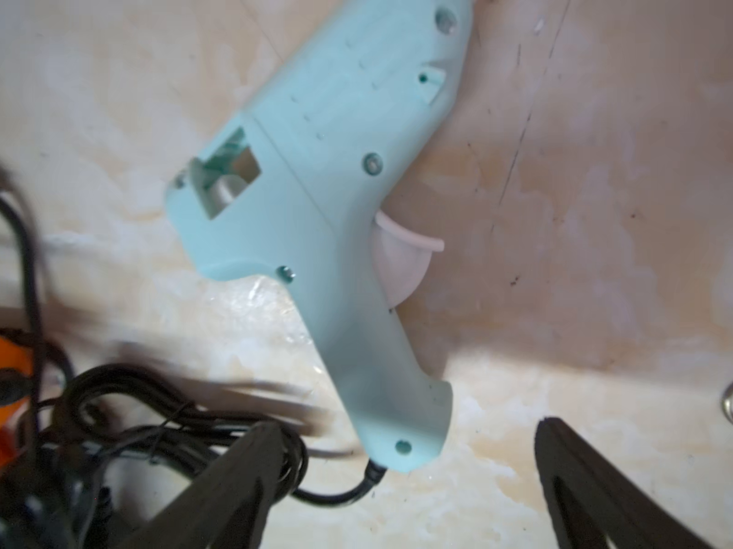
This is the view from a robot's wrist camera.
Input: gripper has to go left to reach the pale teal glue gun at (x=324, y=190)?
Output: Yep
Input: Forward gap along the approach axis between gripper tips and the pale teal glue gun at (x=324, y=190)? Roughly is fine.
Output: I'd say 0.02 meters.
